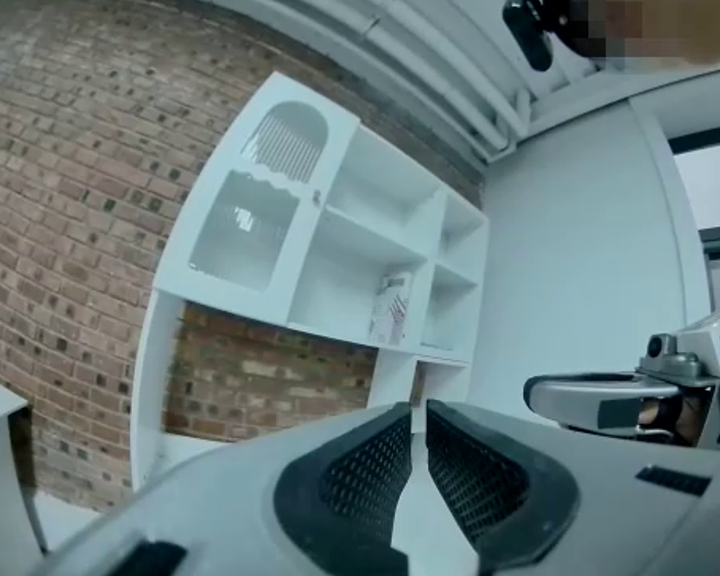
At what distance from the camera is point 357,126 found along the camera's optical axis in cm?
66.6

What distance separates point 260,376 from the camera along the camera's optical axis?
31.57 inches

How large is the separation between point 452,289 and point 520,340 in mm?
426

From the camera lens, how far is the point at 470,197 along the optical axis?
4.633ft

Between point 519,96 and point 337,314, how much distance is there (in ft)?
5.59

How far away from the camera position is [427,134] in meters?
1.29

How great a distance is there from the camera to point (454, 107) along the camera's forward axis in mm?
1031

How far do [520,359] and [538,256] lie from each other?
20.83 inches

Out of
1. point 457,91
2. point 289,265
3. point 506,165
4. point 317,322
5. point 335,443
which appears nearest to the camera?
point 335,443

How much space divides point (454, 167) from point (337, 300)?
1176 millimetres

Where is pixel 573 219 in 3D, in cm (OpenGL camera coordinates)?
(101.8, 33.6, -86.2)

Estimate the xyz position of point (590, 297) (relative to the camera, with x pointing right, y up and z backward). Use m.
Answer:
(0.947, -0.047, -0.725)

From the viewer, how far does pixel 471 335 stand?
87.4cm

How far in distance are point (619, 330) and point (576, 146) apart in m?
1.05

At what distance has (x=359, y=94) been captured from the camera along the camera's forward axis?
1073 millimetres

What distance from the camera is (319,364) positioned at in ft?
2.93

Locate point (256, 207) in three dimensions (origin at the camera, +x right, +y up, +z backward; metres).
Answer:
(-0.245, 0.185, -0.542)

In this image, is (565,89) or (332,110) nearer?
(332,110)

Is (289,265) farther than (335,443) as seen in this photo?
Yes

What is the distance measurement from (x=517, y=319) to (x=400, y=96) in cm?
141.1

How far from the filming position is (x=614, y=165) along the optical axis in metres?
0.69

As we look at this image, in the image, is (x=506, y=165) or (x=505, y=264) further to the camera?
(x=506, y=165)

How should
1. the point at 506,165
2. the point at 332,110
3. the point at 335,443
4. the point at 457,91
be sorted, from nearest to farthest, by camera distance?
the point at 335,443 → the point at 332,110 → the point at 457,91 → the point at 506,165
